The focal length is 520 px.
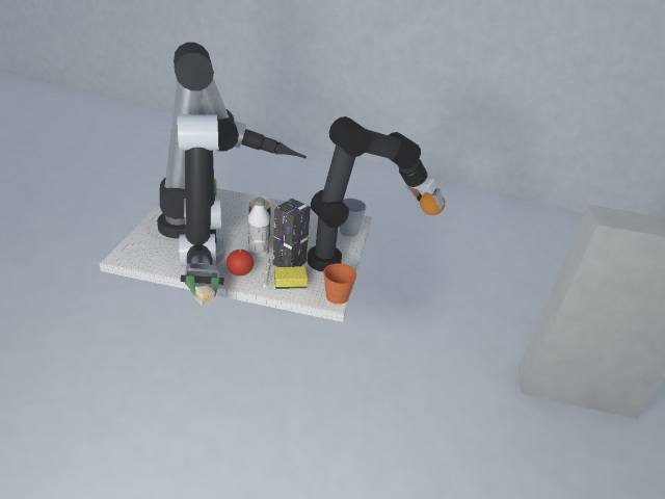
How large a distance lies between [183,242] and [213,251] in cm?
8.4

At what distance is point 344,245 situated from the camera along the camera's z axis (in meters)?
1.66

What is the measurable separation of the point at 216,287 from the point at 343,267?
350mm

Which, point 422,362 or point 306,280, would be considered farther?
point 422,362

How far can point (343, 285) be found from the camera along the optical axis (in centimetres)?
136.6

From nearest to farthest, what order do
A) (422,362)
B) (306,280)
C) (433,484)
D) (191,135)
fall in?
1. (191,135)
2. (306,280)
3. (433,484)
4. (422,362)

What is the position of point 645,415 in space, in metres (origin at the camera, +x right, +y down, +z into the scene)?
(1.300, 0.688, 2.150)

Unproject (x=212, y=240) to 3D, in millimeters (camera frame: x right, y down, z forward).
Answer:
(-335, -25, 1445)

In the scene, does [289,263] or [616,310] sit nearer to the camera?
[289,263]

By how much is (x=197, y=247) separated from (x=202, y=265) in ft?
0.28

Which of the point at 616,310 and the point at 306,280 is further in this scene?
the point at 616,310

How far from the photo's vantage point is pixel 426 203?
5.399 feet

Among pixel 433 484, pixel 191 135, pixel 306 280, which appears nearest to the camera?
pixel 191 135

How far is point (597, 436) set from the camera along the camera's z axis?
2.04 meters

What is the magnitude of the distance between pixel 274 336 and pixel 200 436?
1.893ft

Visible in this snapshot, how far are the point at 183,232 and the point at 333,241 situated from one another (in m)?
0.47

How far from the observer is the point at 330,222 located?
1.44 metres

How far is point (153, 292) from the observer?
2492 millimetres

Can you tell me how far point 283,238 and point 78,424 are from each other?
3.612 ft

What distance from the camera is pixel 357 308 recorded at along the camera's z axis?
8.323ft

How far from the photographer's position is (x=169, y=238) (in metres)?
1.60

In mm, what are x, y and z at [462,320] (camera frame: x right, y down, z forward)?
(638, 348, 2533)

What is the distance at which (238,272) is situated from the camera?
1.45 metres
